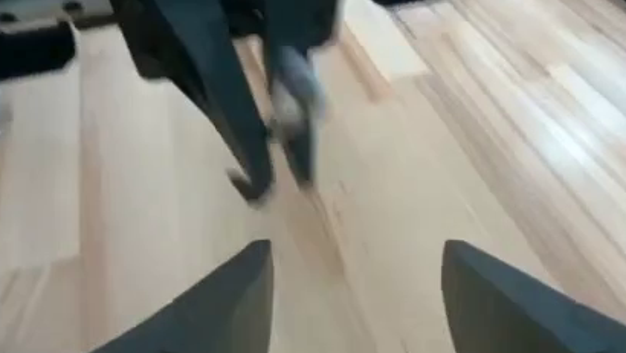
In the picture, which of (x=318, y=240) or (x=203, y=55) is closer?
(x=203, y=55)

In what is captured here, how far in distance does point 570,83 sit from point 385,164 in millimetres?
188

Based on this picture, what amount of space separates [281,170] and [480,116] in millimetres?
157

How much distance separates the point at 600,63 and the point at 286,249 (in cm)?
32.9

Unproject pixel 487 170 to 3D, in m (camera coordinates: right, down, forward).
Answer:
(0.118, -0.004, 0.334)

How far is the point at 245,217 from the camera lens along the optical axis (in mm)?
300

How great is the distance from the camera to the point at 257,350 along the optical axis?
0.284 ft

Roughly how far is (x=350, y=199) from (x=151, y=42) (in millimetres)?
182

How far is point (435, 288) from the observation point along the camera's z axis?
271 mm

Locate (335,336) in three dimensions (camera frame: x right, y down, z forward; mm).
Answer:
(11, 81, 250)

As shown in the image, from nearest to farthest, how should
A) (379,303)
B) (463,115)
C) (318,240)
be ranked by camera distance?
1. (379,303)
2. (318,240)
3. (463,115)

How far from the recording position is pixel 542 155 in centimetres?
34.5

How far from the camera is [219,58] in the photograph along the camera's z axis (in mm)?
138

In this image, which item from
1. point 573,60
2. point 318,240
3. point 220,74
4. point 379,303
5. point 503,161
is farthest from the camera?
point 573,60

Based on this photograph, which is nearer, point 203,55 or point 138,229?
point 203,55

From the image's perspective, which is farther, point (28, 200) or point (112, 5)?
point (28, 200)

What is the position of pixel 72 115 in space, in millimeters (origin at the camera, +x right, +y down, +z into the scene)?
(-174, -44, 359)

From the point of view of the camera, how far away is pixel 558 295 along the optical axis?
79 millimetres

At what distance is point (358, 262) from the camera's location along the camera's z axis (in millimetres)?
281

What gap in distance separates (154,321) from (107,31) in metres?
0.427

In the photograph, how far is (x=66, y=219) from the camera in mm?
296

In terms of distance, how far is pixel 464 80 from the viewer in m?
0.402

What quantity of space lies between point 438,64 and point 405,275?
211 millimetres
